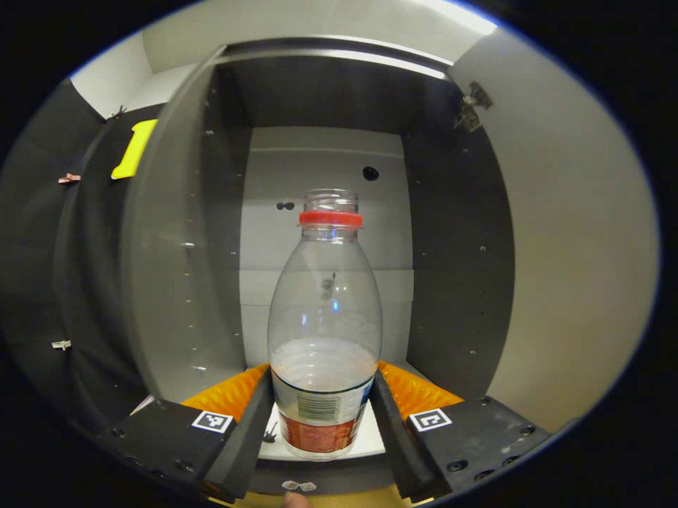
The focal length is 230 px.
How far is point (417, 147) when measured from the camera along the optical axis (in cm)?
42.3

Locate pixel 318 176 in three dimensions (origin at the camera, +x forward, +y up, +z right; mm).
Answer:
(454, 189, -42)

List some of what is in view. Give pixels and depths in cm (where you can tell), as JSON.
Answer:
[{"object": "open cabinet", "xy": [455, 233], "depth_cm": 32.3}, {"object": "clear plastic bottle", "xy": [325, 310]}, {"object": "hinge", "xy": [474, 99]}]

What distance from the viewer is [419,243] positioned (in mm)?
447

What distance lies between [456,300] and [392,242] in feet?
0.669

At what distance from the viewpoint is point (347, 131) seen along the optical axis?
0.476 metres

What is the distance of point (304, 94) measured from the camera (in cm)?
30.5

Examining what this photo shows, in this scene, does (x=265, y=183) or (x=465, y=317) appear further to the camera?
(x=265, y=183)

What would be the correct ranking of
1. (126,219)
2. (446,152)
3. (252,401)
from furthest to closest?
(446,152), (126,219), (252,401)

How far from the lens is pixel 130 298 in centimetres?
11.1

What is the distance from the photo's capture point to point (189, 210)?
0.679ft

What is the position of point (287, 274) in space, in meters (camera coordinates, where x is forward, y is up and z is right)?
(0.106, -0.011, -0.025)

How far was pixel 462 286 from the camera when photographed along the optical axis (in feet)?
0.988

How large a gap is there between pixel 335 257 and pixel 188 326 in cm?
20.6

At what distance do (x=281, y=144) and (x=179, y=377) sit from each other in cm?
51.4

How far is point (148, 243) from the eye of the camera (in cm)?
13.6

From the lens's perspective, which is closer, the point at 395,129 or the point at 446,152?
the point at 446,152

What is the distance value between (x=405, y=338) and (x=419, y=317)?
76 mm
